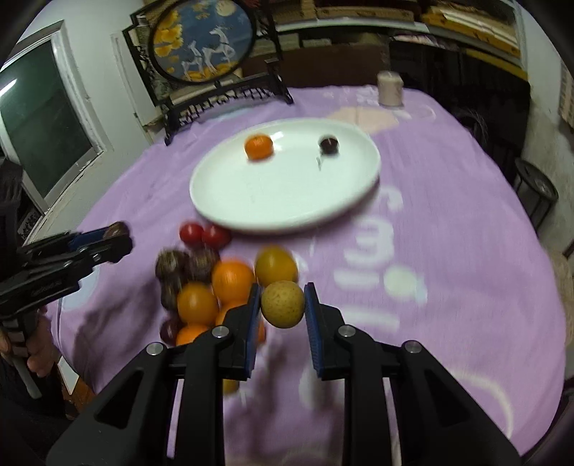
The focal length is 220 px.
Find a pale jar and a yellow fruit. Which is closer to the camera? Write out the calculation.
Pale jar: at (390, 88), depth ≈ 39.7 cm
Yellow fruit: at (275, 265), depth ≈ 17.7 cm
Comparison: 17.7 < 39.7
Closer: yellow fruit
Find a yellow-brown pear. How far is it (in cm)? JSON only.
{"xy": [283, 305], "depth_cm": 10.3}
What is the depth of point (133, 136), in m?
1.151
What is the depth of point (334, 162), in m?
0.294
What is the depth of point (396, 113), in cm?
39.5
